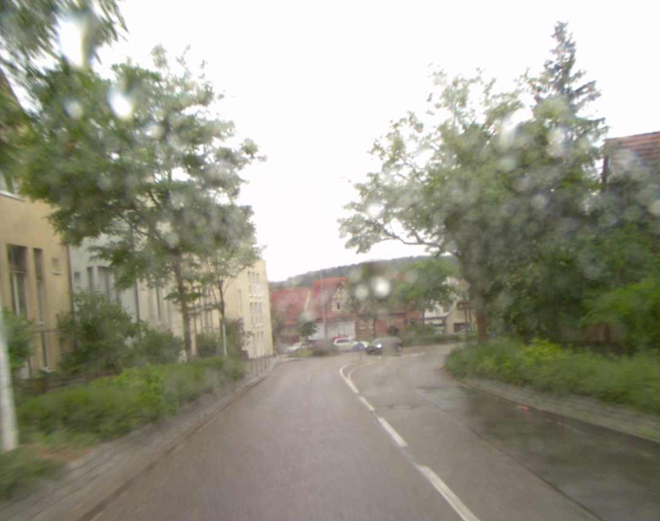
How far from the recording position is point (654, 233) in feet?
79.4

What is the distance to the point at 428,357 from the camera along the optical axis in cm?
4325

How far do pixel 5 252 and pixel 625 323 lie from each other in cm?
1828

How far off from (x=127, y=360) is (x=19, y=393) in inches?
330

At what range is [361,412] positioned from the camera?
1300 centimetres

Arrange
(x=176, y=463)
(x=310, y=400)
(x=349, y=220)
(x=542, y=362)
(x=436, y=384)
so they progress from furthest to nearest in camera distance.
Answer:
1. (x=349, y=220)
2. (x=436, y=384)
3. (x=310, y=400)
4. (x=542, y=362)
5. (x=176, y=463)

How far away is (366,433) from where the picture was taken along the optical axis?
982 centimetres

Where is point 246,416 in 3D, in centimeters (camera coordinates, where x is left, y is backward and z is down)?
(194, -1233, 356)

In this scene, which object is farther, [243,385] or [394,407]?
[243,385]

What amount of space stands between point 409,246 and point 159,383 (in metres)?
16.0

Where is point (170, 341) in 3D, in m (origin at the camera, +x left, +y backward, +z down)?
(7.29, -24.76, 3.67)

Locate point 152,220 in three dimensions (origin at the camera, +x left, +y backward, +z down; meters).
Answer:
(5.39, -16.91, -1.14)

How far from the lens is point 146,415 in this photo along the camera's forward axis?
26.2ft

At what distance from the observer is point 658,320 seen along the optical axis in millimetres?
15980

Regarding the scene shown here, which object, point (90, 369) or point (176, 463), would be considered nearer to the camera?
point (176, 463)

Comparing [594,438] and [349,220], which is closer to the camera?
[594,438]

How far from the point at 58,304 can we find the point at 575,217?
22.2m

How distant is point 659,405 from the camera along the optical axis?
825 centimetres

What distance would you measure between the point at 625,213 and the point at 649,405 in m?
19.0

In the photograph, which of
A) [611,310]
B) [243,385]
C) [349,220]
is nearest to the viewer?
[611,310]

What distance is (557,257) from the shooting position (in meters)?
20.8

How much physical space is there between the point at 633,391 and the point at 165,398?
755 centimetres

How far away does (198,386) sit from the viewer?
466 inches
